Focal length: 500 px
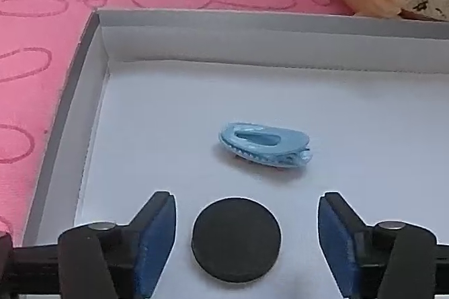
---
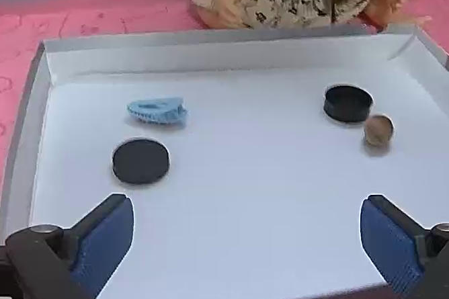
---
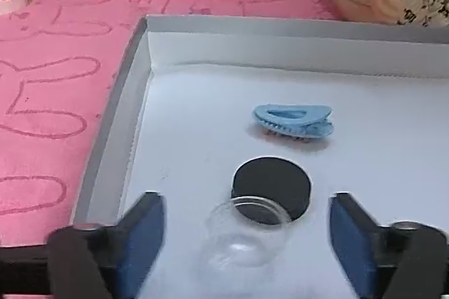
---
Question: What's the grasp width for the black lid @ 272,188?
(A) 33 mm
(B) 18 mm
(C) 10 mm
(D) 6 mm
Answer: (A) 33 mm

